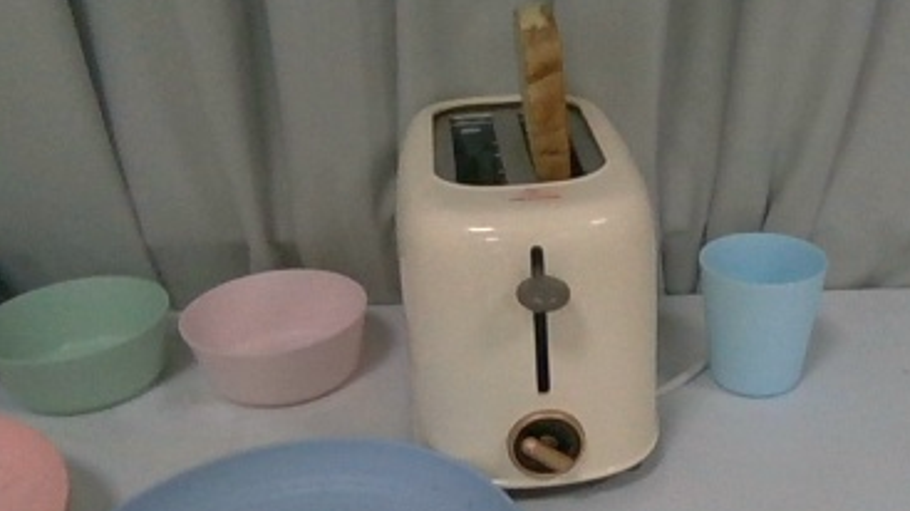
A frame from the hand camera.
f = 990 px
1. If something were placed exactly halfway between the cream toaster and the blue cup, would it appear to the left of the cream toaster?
No.
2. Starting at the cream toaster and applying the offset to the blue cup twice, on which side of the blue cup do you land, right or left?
Right.
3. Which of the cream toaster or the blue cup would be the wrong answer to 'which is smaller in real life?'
The cream toaster.
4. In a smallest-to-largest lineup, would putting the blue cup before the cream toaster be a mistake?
No.
